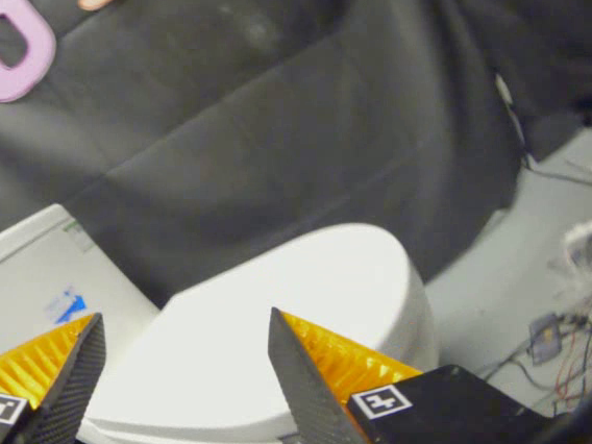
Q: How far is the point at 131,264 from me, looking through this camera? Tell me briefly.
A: Around 28.3 inches.
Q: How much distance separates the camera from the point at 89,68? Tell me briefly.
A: Close to 22.1 inches.
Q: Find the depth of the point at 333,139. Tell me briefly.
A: 28.4 inches, roughly.
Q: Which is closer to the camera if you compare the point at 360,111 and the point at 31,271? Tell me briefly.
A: the point at 31,271
